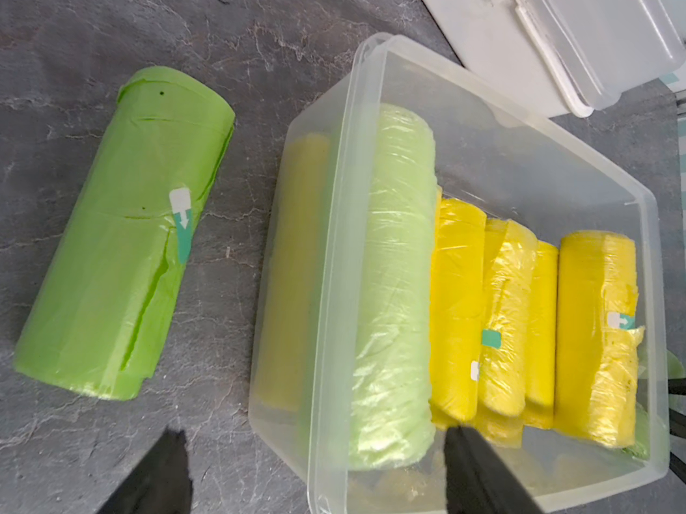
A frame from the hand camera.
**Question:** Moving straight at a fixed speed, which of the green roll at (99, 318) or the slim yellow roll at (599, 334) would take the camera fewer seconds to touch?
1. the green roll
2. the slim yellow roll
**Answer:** 1. the green roll

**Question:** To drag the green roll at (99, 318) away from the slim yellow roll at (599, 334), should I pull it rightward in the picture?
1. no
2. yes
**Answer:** 1. no

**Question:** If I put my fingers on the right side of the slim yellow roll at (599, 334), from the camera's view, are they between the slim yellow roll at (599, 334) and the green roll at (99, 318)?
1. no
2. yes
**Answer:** 1. no

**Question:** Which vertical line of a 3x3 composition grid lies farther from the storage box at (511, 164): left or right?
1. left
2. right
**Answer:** 1. left

